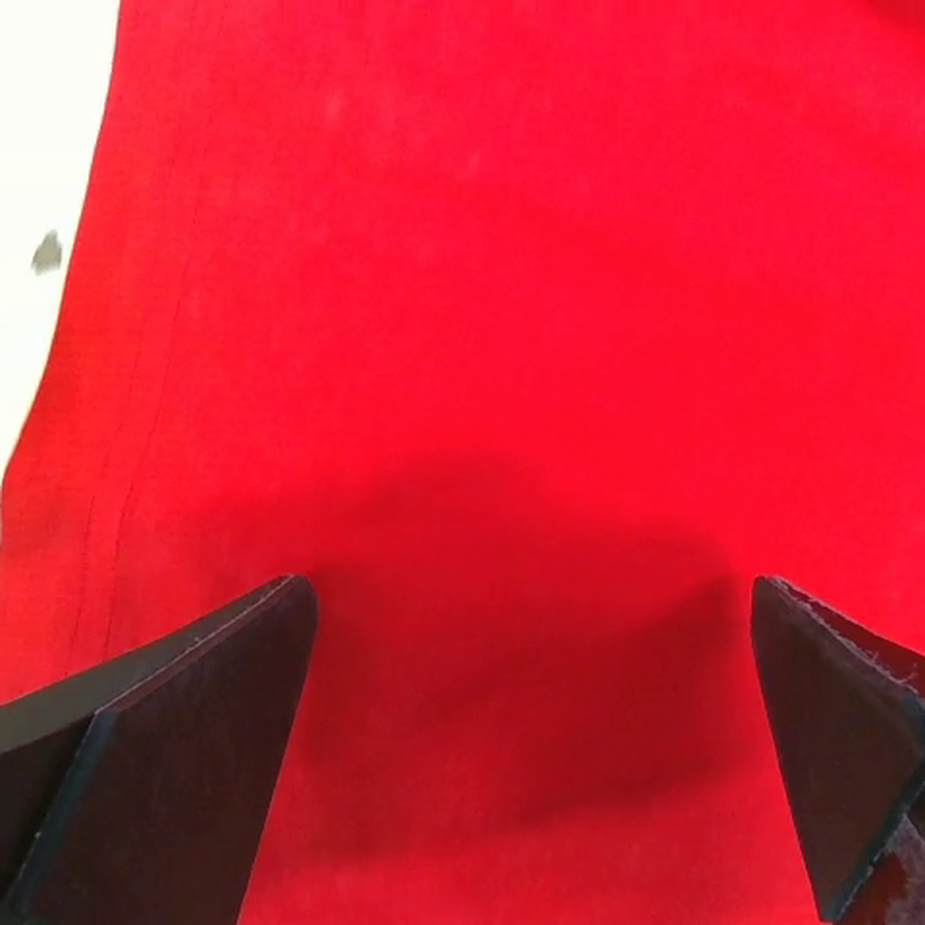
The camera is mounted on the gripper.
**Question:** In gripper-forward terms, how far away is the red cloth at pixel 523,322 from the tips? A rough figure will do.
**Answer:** 0.05 meters

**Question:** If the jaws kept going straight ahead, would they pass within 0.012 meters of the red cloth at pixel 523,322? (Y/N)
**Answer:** N

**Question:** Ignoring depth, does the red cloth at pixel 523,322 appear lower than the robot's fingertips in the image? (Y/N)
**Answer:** N

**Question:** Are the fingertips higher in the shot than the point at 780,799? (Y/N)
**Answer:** Y

